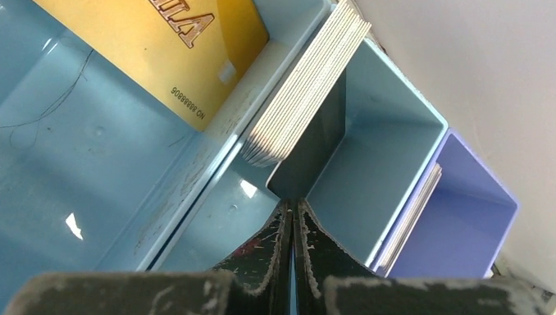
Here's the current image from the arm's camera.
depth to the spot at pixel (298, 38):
0.12 metres
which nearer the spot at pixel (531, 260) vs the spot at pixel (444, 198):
The spot at pixel (444, 198)
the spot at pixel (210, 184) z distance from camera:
0.11 metres
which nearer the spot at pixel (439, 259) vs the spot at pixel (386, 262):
The spot at pixel (386, 262)
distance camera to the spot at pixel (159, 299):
0.03 metres
